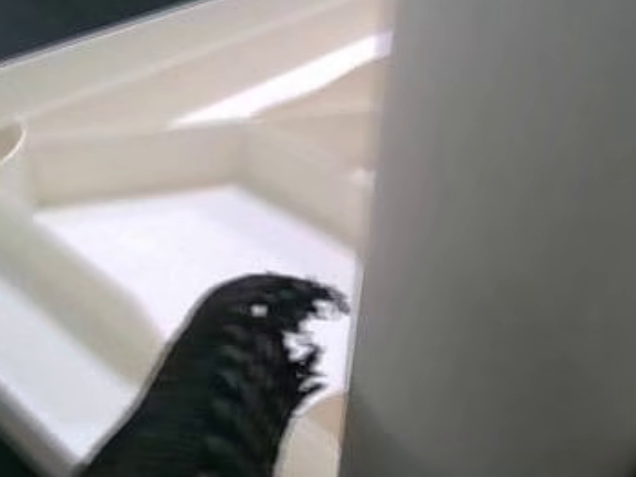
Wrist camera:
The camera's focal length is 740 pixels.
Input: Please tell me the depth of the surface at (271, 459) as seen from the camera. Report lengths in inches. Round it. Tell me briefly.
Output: Depth: 3 inches.
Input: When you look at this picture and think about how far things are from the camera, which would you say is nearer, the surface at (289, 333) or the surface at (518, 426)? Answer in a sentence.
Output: The surface at (518, 426) is in front.
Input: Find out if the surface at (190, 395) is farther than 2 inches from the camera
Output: Yes.
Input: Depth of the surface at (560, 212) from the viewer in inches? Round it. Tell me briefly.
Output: 2 inches.
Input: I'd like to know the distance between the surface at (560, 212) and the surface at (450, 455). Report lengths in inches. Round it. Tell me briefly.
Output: 1 inch or so.
